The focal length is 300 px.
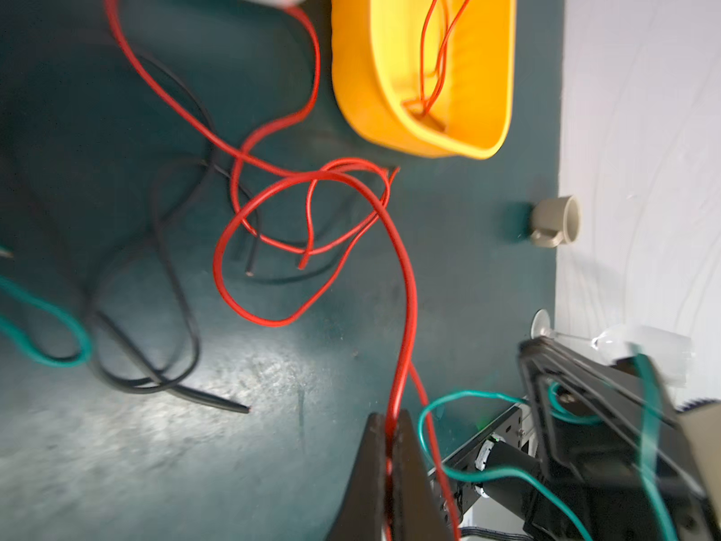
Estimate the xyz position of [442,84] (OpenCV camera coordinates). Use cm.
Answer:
(8.3, -17.6, 29.4)

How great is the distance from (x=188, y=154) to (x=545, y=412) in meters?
0.237

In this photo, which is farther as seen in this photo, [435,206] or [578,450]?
[435,206]

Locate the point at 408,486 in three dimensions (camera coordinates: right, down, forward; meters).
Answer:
(0.011, 0.045, 0.069)

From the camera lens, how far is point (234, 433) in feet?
0.670

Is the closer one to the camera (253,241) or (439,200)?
(253,241)

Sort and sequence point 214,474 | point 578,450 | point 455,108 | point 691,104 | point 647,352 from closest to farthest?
point 578,450
point 214,474
point 455,108
point 647,352
point 691,104

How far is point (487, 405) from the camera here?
40.0cm

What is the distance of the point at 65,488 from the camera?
6.25 inches

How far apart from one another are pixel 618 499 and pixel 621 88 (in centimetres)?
59.3

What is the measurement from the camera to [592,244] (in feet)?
1.693

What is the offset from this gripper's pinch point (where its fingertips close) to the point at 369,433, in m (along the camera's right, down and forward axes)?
(-0.003, -0.005, -0.008)

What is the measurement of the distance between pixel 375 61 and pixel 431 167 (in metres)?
0.145

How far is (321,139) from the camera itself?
224 mm

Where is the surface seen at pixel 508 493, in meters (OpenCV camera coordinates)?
(0.167, 0.233, 0.335)

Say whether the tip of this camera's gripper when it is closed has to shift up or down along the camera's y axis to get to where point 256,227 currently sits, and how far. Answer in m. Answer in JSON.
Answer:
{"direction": "up", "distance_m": 0.074}

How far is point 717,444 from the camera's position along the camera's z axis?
0.132 meters

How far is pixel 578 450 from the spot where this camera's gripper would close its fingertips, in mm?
131

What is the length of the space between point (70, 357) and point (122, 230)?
61 mm

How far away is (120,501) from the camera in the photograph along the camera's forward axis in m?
0.172

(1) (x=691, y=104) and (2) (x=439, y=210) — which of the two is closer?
(2) (x=439, y=210)

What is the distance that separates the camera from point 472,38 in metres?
0.280

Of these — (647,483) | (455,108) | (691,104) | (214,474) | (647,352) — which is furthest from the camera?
(691,104)

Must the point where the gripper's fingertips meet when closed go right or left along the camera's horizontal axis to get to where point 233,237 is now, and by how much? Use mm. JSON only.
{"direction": "left", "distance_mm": 84}

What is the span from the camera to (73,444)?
159 mm

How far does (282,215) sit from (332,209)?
0.040 metres

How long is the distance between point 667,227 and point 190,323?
25.10 inches
